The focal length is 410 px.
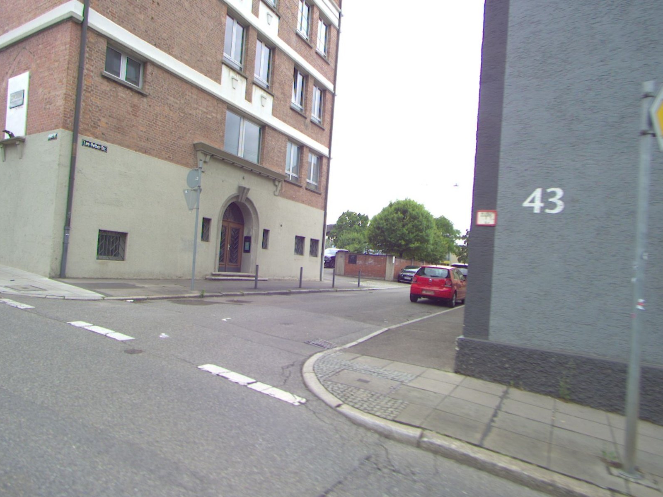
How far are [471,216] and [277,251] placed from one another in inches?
595

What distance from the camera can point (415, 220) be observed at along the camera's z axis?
124ft

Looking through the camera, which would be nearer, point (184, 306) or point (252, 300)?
point (184, 306)

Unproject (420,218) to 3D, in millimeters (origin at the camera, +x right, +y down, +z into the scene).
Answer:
(7836, -2501, 36603)

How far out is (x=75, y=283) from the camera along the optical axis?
1090 centimetres

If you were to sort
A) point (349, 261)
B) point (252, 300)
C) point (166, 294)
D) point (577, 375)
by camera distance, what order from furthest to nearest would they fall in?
point (349, 261)
point (252, 300)
point (166, 294)
point (577, 375)

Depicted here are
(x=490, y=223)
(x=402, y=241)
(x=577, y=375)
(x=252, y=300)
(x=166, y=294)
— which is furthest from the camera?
(x=402, y=241)

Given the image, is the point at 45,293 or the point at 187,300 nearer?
the point at 45,293

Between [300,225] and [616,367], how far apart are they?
58.7ft

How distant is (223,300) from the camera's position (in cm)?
1192

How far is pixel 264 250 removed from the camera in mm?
19137

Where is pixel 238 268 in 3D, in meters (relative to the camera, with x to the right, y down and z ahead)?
(-4.26, 0.89, 18.55)

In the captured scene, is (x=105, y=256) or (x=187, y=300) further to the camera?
(x=105, y=256)

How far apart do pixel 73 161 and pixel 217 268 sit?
21.6 feet

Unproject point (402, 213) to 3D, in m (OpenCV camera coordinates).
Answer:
(6.45, -3.07, 37.58)

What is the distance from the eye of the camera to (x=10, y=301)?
7.69 metres

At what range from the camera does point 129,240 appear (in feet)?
42.8

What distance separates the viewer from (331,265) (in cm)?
3709

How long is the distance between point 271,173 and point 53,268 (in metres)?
10.1

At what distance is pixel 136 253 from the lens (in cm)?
1329

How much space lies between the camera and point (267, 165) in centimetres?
1913

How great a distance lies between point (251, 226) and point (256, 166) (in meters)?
2.62

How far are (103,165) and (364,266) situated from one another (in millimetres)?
22327
